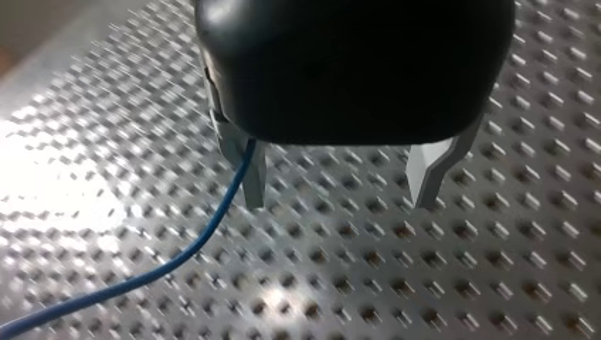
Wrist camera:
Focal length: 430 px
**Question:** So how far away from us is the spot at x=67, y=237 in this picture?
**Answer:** 0.281 meters

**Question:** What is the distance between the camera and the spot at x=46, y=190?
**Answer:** 0.306 meters

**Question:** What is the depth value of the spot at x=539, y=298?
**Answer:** 0.185 meters

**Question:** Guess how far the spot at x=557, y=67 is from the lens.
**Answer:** 0.226 meters

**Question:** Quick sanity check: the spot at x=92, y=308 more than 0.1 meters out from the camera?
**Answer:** Yes

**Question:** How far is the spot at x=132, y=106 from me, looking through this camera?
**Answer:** 0.316 meters

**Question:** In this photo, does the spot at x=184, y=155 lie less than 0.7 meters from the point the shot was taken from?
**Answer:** Yes

